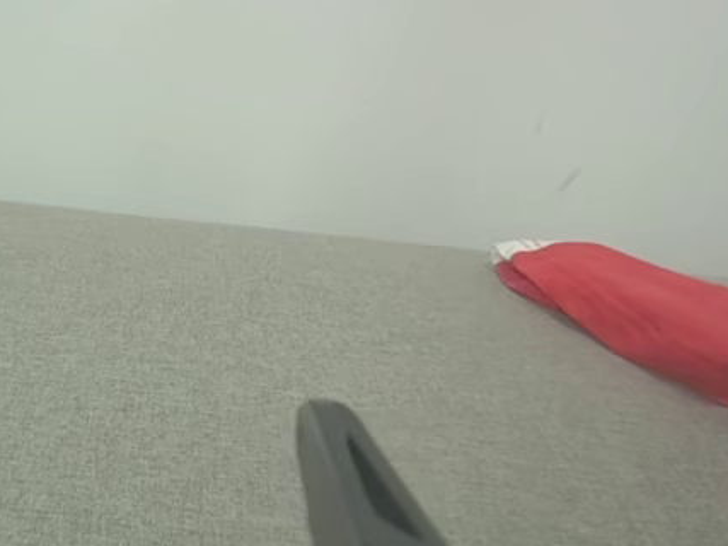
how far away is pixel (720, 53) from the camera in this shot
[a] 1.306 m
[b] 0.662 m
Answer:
b
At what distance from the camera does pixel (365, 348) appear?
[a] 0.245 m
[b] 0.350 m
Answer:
b
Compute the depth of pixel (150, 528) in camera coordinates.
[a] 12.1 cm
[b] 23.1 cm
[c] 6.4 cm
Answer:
b
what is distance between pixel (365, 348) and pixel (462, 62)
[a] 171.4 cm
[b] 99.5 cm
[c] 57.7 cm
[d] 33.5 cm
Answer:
d
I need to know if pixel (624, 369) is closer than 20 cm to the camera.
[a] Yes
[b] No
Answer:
b
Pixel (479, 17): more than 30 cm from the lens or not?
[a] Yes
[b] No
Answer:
a
